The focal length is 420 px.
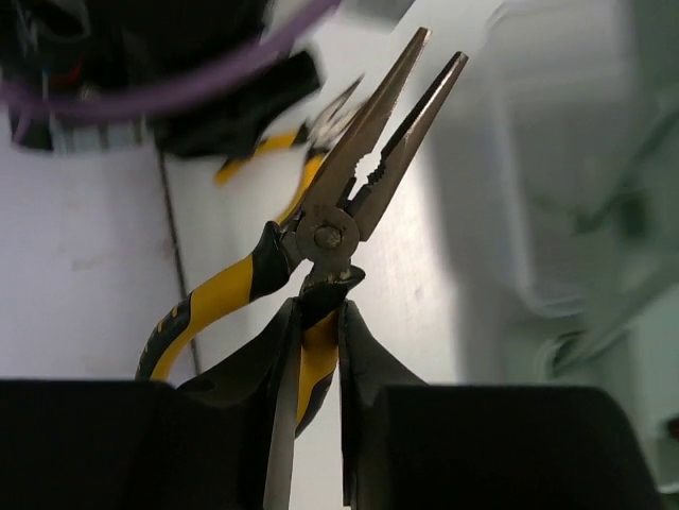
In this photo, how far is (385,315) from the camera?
15.28 inches

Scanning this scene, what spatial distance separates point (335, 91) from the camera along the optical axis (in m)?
0.377

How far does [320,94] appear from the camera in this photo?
1.234ft

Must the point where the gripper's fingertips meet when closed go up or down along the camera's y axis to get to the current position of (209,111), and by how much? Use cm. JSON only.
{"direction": "up", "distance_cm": 9.5}

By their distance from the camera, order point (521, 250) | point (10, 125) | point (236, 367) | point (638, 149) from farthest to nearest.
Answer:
1. point (10, 125)
2. point (521, 250)
3. point (638, 149)
4. point (236, 367)

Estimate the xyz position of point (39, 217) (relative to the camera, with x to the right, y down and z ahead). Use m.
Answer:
(-0.268, -0.039, 0.367)

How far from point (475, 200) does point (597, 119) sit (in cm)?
14.0

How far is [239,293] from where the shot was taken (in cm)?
12.8

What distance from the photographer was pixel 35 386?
3.3 centimetres

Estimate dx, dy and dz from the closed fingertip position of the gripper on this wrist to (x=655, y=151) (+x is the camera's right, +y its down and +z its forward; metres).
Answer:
(0.158, -0.070, 0.049)

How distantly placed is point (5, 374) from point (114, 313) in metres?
0.111

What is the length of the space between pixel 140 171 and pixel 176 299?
11.9cm

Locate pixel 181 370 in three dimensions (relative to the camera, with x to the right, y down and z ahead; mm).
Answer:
(-144, 100, 379)

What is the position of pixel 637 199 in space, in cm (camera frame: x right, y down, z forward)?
(15.4, -3.2, 21.3)

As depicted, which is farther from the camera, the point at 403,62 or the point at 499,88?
the point at 499,88

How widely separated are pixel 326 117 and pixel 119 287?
24.2 cm

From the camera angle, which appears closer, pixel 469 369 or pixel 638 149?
pixel 638 149

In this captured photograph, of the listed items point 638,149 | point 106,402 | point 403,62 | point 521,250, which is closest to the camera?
point 106,402

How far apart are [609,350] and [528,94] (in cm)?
25.3

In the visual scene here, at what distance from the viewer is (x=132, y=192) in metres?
0.370

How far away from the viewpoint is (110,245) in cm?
37.1

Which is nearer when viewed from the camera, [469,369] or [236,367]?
[236,367]

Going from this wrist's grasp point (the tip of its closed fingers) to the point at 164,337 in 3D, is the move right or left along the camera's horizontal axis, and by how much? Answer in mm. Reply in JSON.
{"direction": "left", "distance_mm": 53}

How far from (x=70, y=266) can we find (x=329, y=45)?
30.7cm

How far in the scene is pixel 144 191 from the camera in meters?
0.371

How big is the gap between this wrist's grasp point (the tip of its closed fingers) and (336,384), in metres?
0.259

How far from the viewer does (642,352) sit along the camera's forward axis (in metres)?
0.266
